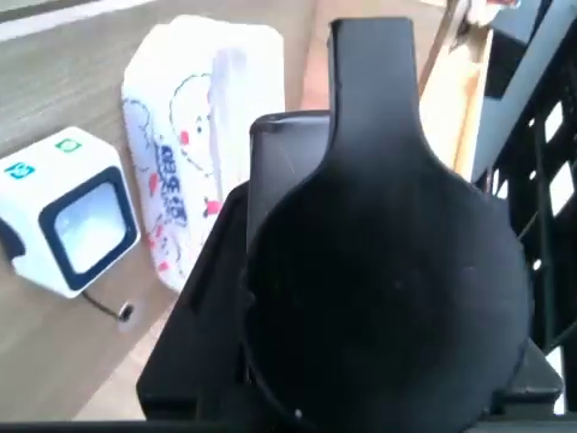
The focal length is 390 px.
Is pixel (87, 365) nearer the camera than the scanner at (63, 223), or is it the reverse? the scanner at (63, 223)
What's the z-distance of pixel (135, 187) from the camera? 47.8 cm
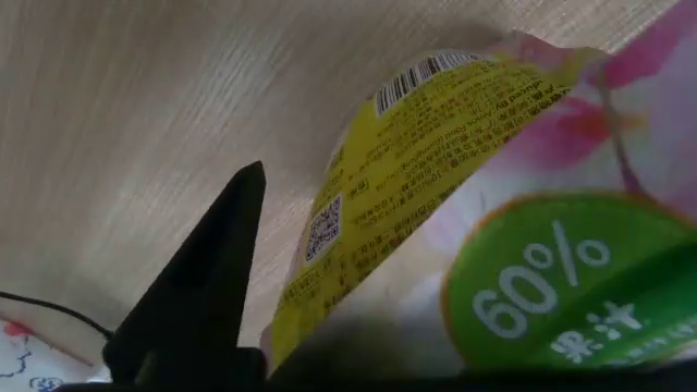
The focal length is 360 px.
Is pixel (612, 20) nearer the camera than pixel (92, 22), or is it the reverse? pixel (612, 20)
What's the z-distance of pixel (414, 50) from the camera? 19.8 cm
